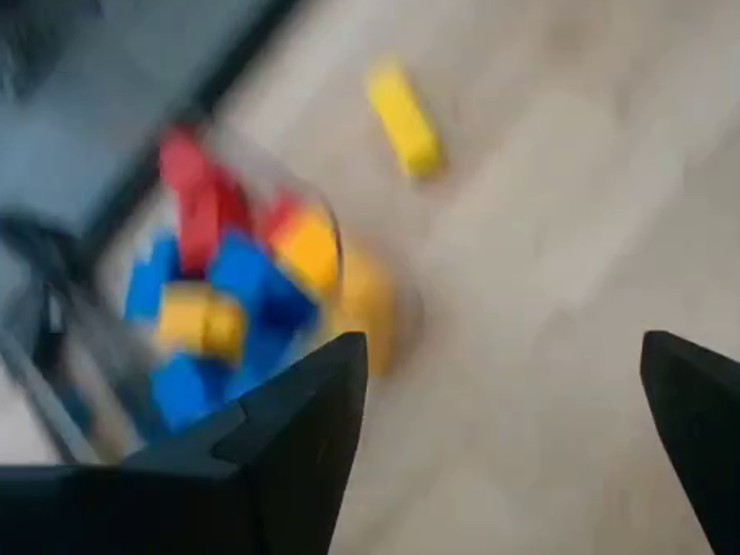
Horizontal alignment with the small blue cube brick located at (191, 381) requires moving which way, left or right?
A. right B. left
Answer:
B.
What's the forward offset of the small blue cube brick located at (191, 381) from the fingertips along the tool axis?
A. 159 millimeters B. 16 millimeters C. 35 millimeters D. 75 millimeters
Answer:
A.
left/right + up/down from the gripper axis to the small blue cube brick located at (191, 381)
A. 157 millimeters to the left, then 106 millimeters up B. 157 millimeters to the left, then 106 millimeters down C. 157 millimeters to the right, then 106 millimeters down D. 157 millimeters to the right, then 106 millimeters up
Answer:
B.
